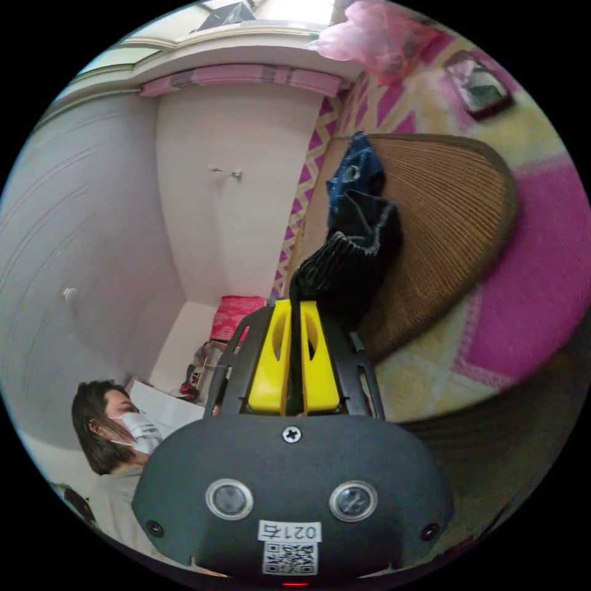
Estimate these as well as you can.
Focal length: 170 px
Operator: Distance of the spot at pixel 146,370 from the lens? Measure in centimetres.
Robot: 244 cm
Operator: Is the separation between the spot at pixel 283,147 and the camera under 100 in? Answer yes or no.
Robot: Yes
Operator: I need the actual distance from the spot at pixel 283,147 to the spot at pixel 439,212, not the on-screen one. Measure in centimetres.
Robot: 214 cm
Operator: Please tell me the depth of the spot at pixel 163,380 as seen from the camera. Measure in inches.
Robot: 100 in
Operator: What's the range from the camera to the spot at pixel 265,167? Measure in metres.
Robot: 1.71 m
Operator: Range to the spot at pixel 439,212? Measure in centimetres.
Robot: 16 cm
